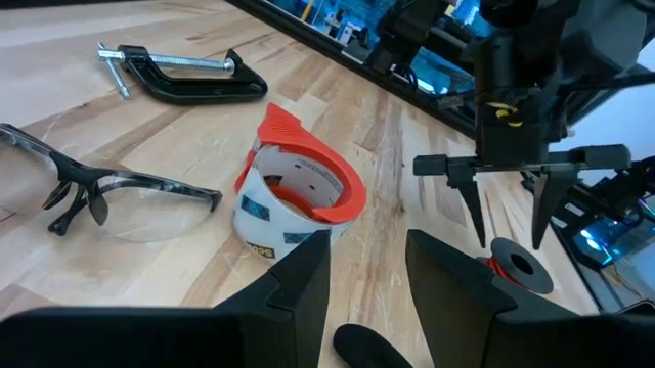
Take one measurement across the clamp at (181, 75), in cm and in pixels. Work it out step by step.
Physical size ≈ 16.6 cm
Edges: (110, 72), (263, 80)
Size in pixels = √((263 - 110)² + (80 - 72)²) = 153 px
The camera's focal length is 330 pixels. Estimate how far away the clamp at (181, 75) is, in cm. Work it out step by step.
Distance = focal length · physical size / size in pixels = 330 · 16.6 / 153 = 35.8 cm
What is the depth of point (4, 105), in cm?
23.8
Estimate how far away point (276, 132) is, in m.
0.26
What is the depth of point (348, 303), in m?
0.24
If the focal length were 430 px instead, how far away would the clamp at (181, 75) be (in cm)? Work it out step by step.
Distance = focal length · physical size / size in pixels = 430 · 16.6 / 153 = 46.7 cm
